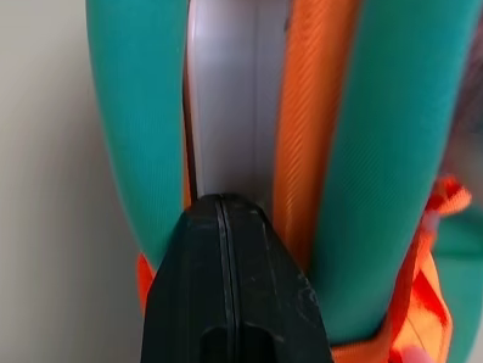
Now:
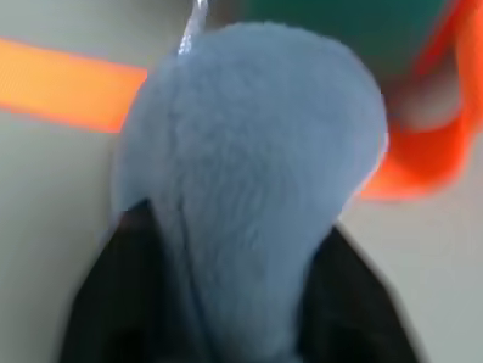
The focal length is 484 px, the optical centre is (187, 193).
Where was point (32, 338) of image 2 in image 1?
out of view
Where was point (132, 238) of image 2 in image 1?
on the gripper
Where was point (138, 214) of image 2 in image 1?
on the gripper
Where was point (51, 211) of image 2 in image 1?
out of view
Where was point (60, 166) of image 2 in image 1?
out of view
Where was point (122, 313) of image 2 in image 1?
on the gripper
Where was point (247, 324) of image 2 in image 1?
out of view
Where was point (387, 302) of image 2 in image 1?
on the gripper
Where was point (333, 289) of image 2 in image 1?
on the gripper
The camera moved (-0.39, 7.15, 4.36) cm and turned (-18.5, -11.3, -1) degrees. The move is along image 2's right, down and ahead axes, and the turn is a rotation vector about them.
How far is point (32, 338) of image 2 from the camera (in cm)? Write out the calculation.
Same point in image 1: out of view, so can't triangulate
Depth by eye ≈ 13.2 cm
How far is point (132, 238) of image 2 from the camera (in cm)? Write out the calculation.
Same point in image 1: it moves with the camera, so can't triangulate
Depth by eye ≈ 10.0 cm
